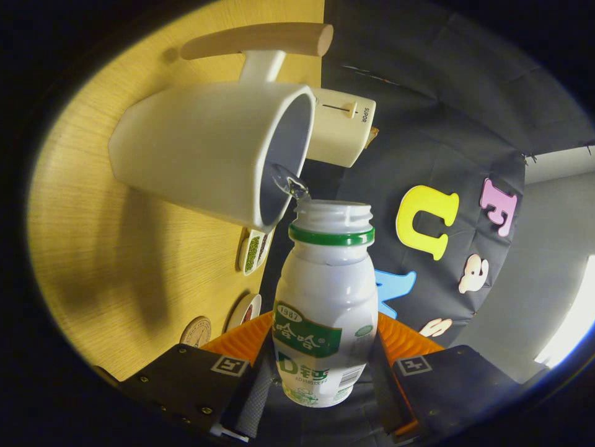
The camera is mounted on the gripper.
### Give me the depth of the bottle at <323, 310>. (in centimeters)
8.1 centimeters

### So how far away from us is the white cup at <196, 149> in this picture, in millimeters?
58 millimeters

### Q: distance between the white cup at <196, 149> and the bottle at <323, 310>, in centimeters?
8.8 centimeters

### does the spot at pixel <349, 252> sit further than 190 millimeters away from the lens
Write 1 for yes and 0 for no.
0

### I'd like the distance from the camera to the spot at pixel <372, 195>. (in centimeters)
72.3 centimeters

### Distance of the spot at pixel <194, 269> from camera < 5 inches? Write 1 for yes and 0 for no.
0

